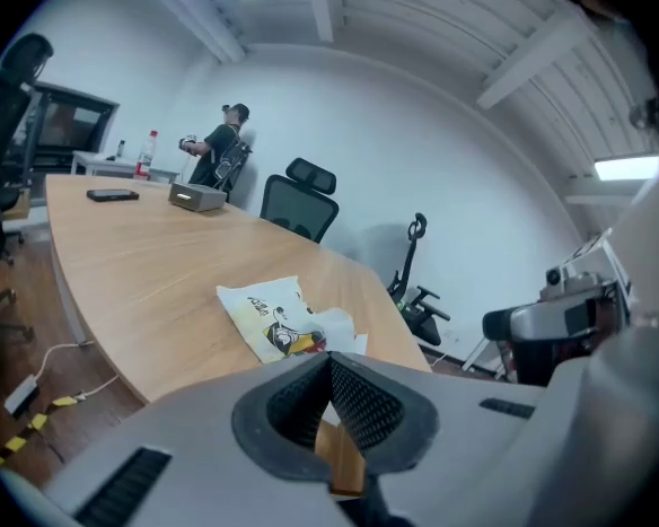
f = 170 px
Out of the surface at (328, 428) and the person near (222, 141), which one is the farther away?
=> The person near (222, 141)
Depth of the pack near (268, 316) from the viewer?
=> Roughly 14.6 cm
Not the pixel distance, the real one: how far is the person near (222, 141) from the pack near (268, 316)?
=> Roughly 172.4 cm
What's the distance between the surface at (420, 304) and the surface at (444, 205)?
=> Roughly 103.9 cm
